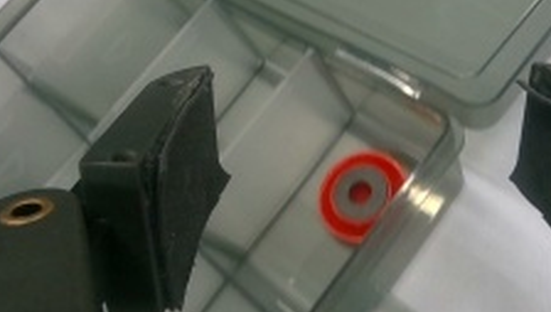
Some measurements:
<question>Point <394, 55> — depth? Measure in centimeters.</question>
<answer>18.7 cm</answer>
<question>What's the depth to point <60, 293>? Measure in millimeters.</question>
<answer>60 mm</answer>
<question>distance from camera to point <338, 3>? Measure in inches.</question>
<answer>8.3 in</answer>
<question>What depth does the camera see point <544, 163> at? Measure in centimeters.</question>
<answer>8.9 cm</answer>
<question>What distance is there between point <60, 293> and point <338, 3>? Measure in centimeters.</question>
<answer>17.6 cm</answer>
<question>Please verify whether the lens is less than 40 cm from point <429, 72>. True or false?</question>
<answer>true</answer>
